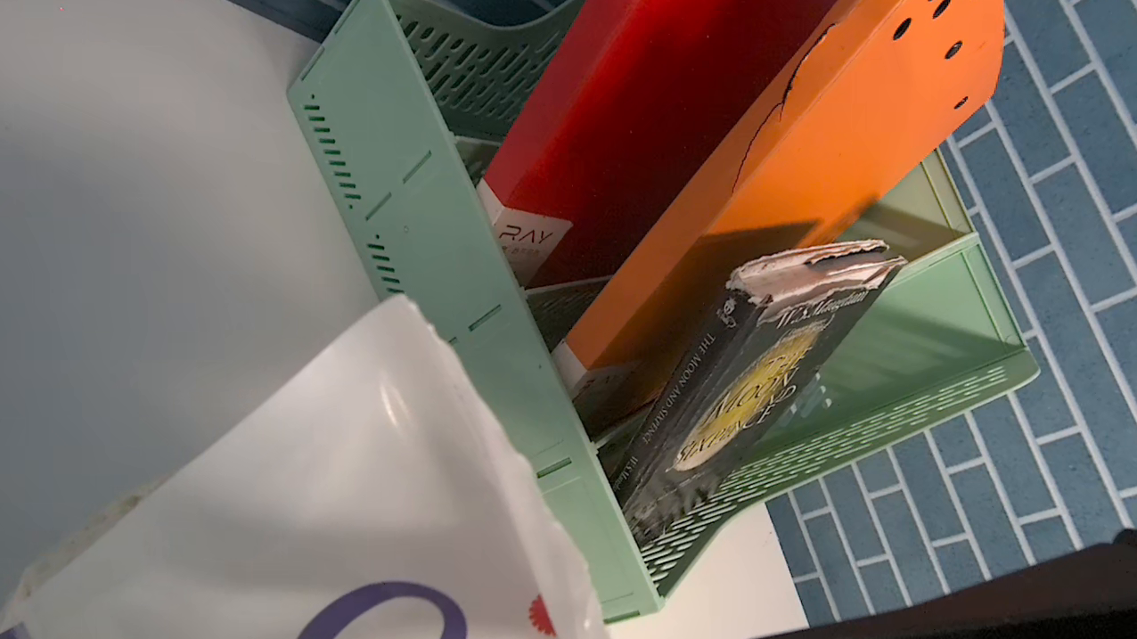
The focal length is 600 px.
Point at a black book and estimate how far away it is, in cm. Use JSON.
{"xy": [797, 295], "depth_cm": 24.7}
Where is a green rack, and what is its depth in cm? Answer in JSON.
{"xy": [417, 76], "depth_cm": 28.8}
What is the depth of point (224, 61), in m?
0.31
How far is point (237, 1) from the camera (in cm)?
34.1
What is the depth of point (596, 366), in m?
0.30
